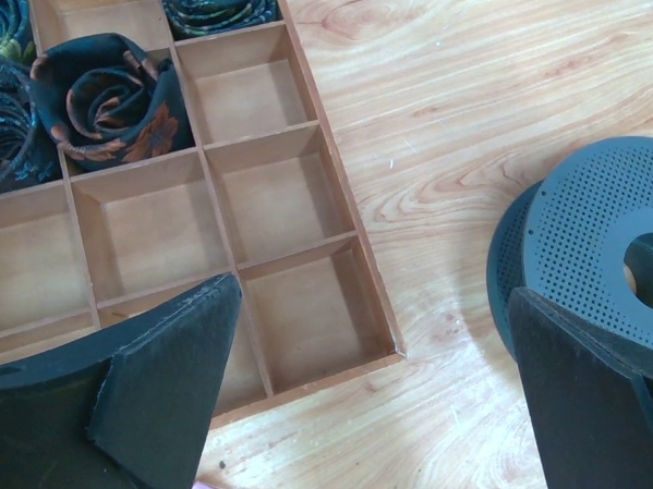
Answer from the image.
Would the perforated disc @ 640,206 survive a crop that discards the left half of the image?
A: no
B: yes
B

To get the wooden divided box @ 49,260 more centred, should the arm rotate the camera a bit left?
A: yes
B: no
A

